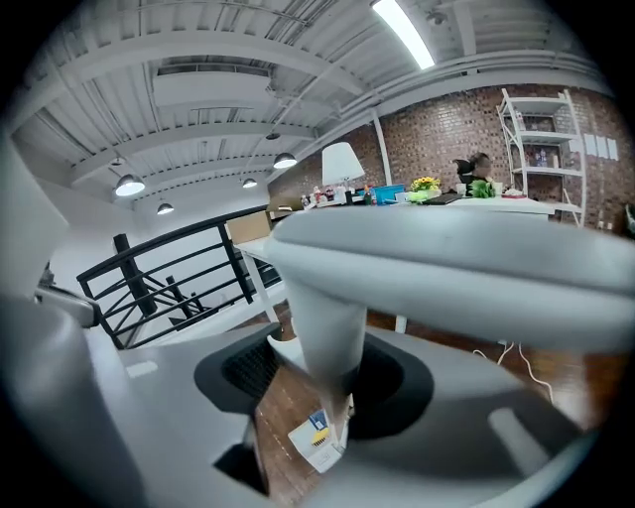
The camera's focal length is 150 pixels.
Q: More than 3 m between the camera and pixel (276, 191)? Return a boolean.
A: true
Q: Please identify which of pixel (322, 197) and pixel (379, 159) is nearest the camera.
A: pixel (322, 197)
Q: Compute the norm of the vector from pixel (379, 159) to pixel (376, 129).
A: about 0.61 m
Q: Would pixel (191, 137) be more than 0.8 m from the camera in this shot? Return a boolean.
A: true
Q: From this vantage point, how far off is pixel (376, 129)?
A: about 2.37 m
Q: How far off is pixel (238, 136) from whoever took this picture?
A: about 2.55 m
